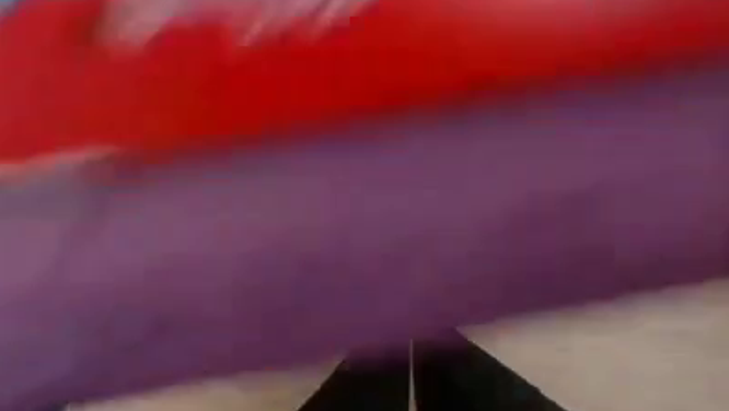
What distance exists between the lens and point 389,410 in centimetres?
6.9

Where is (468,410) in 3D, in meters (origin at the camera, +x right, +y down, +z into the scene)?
(0.012, 0.024, 0.069)

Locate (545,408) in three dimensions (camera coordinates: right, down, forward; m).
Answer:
(0.021, 0.024, 0.069)

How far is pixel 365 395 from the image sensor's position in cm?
7.2

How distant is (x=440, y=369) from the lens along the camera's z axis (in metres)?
0.082

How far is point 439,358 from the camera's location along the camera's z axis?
0.085m

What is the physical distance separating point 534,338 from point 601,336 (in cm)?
1.4

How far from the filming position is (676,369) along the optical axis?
0.409 feet

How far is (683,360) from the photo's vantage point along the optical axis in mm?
126

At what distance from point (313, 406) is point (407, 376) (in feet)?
0.060

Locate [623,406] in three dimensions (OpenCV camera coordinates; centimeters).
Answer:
(5.3, 4.1, 12.1)

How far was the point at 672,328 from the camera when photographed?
130 millimetres

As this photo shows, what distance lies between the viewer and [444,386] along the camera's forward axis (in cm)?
7.9

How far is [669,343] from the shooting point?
0.420 feet
